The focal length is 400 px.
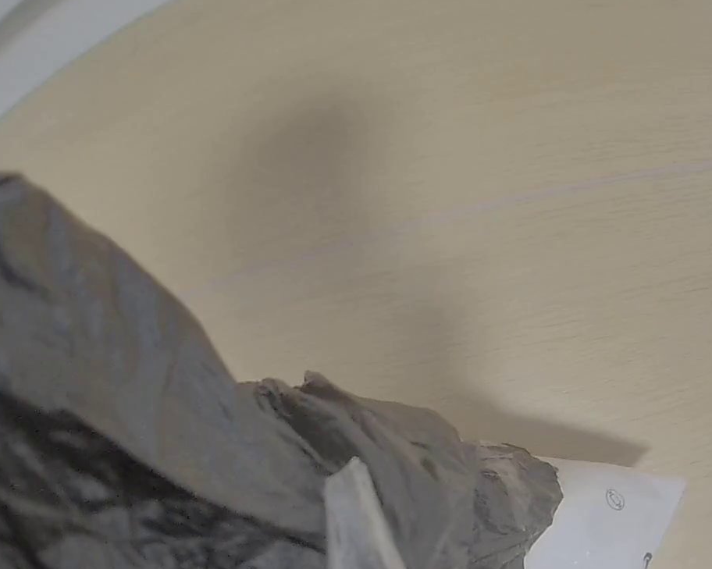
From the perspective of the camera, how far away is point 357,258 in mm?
210

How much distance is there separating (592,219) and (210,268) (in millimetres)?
207

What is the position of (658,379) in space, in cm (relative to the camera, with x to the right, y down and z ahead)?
(14.8, 4.2, 16.3)

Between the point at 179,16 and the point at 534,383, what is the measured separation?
36.1 centimetres

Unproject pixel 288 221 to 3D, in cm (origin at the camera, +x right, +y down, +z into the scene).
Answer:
(-3.7, -3.5, 22.3)

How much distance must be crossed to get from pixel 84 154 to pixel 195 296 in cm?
16.4

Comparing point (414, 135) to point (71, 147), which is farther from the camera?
point (71, 147)

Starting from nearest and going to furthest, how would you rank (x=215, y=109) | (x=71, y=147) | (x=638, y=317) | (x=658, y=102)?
(x=638, y=317) < (x=658, y=102) < (x=215, y=109) < (x=71, y=147)

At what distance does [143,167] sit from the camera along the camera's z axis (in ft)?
0.847

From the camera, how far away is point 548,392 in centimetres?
17.5

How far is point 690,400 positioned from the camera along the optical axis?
156 millimetres

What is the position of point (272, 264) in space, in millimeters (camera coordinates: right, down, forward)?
(-45, -11, 220)

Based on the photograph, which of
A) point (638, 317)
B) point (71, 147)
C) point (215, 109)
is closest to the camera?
point (638, 317)

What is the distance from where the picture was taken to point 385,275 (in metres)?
0.205

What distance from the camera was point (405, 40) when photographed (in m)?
0.235

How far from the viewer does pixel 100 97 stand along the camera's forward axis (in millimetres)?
287

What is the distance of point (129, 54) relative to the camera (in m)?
0.290

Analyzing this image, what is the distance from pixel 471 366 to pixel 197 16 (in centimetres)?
31.8

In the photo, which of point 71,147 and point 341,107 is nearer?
point 341,107

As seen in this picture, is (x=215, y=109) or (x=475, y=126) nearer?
(x=475, y=126)

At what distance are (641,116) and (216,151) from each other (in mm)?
250

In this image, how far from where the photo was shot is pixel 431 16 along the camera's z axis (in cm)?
23.6

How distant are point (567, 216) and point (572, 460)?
122mm
